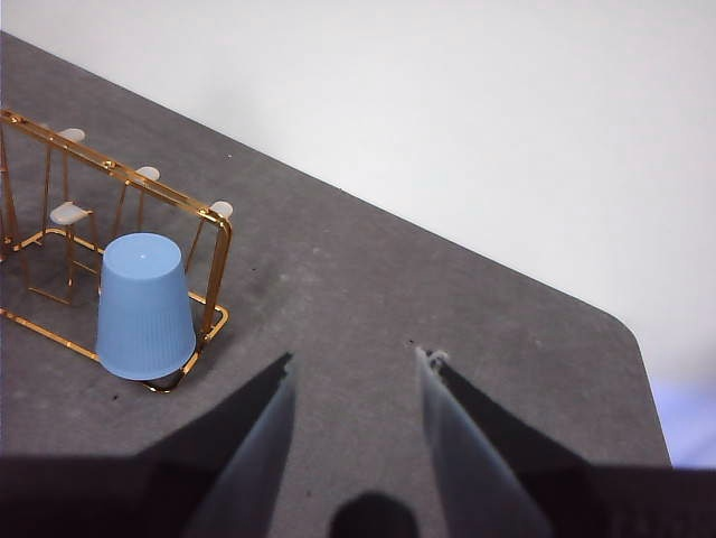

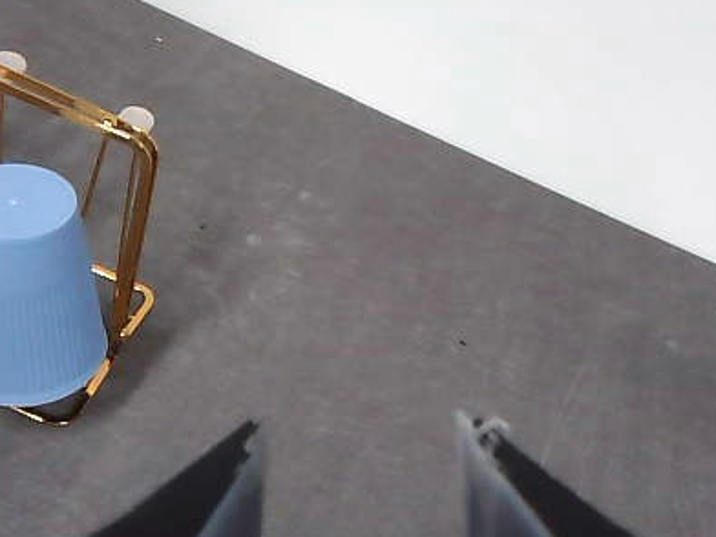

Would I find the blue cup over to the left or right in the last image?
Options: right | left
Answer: left
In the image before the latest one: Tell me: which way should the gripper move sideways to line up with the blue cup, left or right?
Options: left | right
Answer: left
